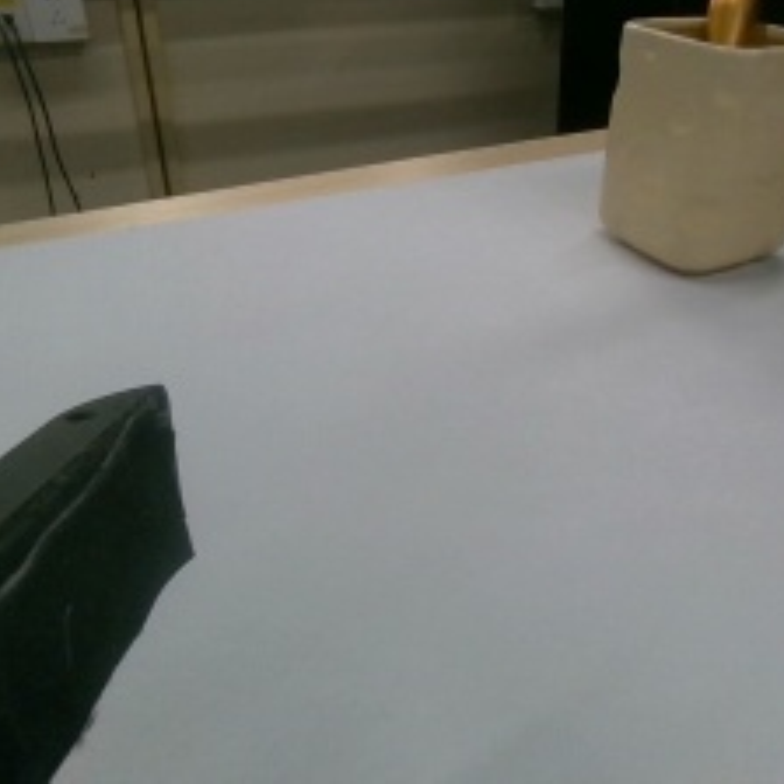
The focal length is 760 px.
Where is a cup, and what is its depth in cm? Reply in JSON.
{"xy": [715, 141], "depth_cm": 33.9}
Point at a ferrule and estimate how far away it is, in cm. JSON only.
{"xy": [733, 8], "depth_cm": 33.8}
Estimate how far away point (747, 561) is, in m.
0.220
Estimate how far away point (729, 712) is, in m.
0.180
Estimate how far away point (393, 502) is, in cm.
23.5
